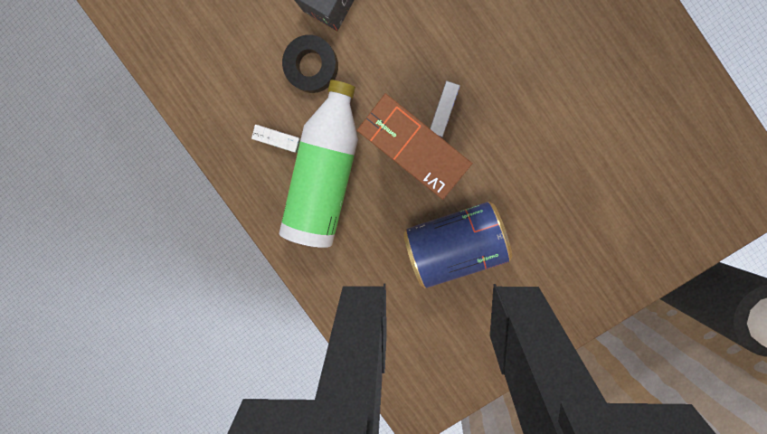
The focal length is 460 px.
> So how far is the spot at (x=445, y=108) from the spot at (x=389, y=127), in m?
0.17 m.
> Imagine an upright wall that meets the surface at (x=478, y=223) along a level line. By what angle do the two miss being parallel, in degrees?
55°.
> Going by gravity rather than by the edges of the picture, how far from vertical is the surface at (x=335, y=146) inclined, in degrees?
64°.
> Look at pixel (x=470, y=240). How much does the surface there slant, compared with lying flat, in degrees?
12°.
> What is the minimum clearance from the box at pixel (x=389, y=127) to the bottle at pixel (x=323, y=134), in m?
0.02 m.
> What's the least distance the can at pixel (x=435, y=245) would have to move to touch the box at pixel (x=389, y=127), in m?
0.03 m.
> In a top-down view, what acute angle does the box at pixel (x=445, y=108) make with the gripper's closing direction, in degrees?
71°.
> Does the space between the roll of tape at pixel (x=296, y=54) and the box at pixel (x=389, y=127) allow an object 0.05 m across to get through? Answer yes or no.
Yes.
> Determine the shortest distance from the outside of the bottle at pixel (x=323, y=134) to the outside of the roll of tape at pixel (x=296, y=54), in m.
0.01 m.
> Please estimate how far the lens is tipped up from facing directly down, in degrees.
8°.
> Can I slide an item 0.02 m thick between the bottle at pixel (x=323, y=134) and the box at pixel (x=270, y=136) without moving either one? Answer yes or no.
No.
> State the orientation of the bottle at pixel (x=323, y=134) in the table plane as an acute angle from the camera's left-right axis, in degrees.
75°.
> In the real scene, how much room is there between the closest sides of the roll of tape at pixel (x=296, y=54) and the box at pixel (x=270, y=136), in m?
0.06 m.
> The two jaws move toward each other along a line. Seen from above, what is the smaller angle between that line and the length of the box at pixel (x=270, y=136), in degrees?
18°.
